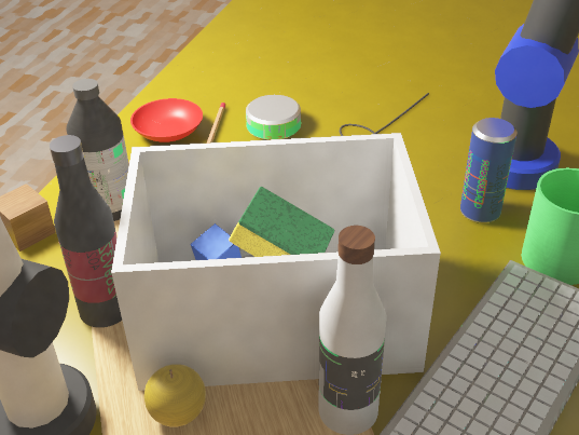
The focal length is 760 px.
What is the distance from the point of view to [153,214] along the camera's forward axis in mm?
887

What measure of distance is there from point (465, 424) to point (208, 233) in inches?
13.38

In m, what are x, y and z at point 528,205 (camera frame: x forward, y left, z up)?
(1.019, -0.322, 0.016)

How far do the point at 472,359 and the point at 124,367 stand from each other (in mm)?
370

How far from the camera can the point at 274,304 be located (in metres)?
0.72

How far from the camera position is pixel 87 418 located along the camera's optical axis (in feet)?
2.43

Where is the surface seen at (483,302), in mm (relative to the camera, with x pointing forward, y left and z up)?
(860, -220, -96)

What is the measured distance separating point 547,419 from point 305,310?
0.845 ft

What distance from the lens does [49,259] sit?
95.4 centimetres

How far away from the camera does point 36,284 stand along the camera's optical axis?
0.62 meters

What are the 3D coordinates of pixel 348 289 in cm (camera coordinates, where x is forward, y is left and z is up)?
(64.0, -5.0, -6.1)

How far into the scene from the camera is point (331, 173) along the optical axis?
867mm

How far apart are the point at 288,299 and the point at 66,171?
251 millimetres

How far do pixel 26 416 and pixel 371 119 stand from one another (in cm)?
70.0

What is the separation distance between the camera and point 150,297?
706mm

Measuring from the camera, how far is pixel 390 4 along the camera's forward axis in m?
1.52

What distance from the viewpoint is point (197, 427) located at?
2.478 ft
